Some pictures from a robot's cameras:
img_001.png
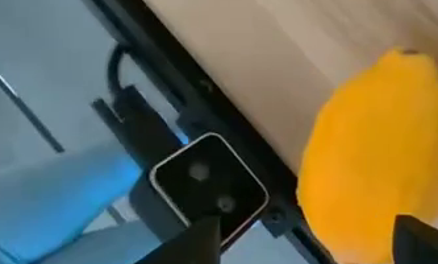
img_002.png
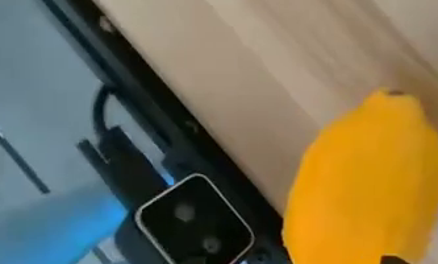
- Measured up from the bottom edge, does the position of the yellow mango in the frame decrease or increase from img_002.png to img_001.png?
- Increase
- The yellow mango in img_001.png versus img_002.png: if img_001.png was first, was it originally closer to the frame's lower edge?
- No
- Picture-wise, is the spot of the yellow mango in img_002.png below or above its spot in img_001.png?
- Below
